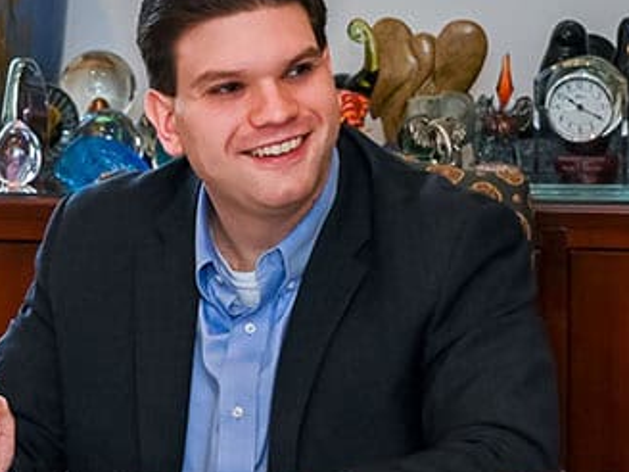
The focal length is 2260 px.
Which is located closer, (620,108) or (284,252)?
(284,252)

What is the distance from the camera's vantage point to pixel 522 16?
161 inches

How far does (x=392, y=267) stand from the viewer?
249 centimetres

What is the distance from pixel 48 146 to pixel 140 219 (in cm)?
115

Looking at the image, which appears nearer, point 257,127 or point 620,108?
point 257,127

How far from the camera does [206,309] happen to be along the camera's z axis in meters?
2.55

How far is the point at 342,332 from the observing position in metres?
2.47

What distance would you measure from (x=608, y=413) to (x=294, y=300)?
3.76 feet

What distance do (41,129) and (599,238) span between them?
0.91 metres

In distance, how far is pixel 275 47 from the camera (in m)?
2.50

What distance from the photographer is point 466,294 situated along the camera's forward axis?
2.47 meters

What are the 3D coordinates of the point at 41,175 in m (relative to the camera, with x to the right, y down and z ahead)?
(-0.44, -0.10, 3.67)

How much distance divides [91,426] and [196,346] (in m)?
0.15

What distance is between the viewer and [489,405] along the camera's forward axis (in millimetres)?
2351

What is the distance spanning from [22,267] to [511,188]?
0.79 metres

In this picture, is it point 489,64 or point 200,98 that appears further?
point 489,64

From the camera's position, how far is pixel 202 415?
253cm

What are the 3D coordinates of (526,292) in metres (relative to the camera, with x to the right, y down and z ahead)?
(0.23, 0.06, 2.50)

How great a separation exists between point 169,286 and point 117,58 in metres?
1.43

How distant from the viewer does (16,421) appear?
8.19 ft

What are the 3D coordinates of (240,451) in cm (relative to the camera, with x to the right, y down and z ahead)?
(-8, 24, 250)
